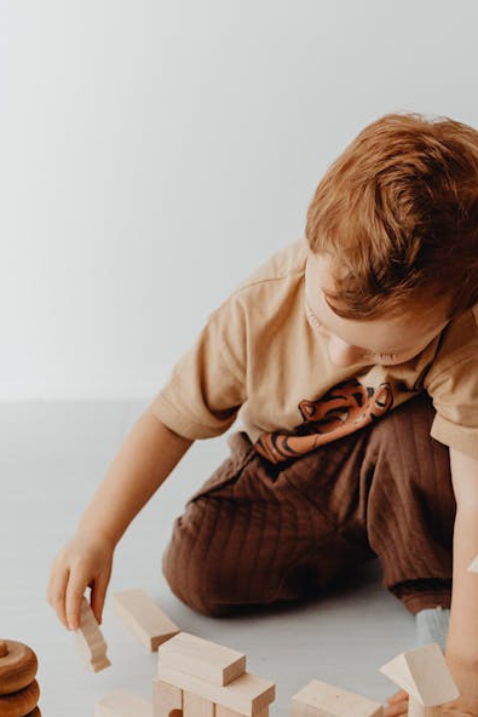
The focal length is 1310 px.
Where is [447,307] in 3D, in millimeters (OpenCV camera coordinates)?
(133, -33, 839)

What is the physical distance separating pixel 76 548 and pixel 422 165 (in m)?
0.40

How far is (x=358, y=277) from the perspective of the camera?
789 millimetres

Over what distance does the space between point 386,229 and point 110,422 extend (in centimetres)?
80

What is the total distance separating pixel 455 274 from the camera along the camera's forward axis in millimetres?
814

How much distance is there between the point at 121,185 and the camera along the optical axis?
1551 millimetres

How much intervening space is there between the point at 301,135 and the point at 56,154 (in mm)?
288

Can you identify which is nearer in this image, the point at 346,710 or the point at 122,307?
the point at 346,710

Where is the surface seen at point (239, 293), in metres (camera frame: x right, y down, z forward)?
(0.00, -0.05, 1.00)

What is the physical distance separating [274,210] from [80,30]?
30cm

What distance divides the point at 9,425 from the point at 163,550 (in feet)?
1.25

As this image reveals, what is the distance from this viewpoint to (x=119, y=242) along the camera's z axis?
158cm

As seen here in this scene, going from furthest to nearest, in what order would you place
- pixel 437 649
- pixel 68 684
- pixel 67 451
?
pixel 67 451
pixel 68 684
pixel 437 649

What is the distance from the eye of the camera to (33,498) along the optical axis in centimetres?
132

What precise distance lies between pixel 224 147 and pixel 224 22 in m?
0.14

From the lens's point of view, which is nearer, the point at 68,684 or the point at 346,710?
the point at 346,710

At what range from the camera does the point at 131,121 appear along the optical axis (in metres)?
1.53

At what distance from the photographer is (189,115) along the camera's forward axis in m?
1.53

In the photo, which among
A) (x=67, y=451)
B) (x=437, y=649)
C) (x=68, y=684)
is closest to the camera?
(x=437, y=649)

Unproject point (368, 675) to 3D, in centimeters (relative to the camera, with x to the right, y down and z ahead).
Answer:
(10, 24, 100)

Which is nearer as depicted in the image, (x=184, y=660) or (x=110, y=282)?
(x=184, y=660)

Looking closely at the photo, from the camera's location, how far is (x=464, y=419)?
95 cm

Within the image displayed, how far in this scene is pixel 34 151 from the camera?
1540mm
